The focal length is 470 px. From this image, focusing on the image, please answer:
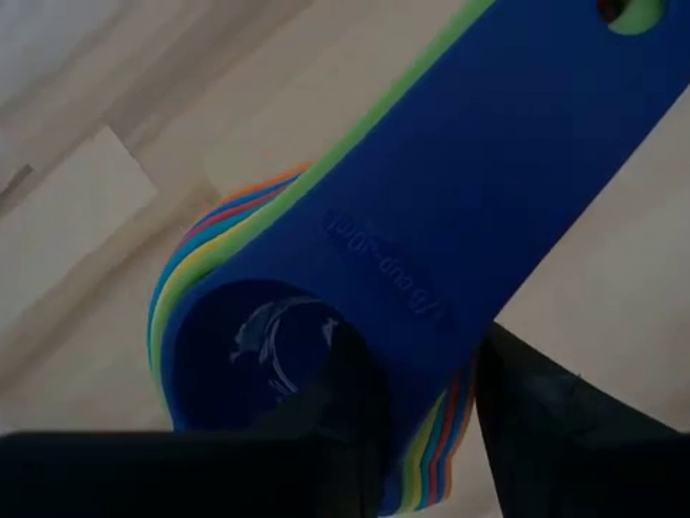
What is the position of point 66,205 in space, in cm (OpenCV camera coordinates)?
(-14.3, -2.8, 25.4)

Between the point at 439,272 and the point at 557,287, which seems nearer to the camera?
the point at 439,272

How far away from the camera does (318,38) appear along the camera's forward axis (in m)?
0.204

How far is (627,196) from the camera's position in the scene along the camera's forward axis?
0.187m

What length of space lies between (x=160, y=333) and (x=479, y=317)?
74 millimetres

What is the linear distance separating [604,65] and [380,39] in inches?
5.66

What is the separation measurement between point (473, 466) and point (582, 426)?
200 mm

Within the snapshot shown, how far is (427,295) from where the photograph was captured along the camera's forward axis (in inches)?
3.26

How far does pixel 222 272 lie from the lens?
95 millimetres

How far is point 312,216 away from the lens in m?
0.086

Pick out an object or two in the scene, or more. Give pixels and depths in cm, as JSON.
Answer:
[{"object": "bowls", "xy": [431, 359], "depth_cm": 8.4}]

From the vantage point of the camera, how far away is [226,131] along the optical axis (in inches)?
8.83

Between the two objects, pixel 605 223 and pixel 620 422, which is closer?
pixel 620 422

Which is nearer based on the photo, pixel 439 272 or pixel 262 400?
pixel 439 272

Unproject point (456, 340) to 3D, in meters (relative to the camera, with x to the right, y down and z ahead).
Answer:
(0.020, 0.015, 0.083)

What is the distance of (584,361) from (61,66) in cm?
28.6

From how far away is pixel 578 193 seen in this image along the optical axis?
2.95 inches

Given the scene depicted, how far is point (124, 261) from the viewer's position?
0.254 meters
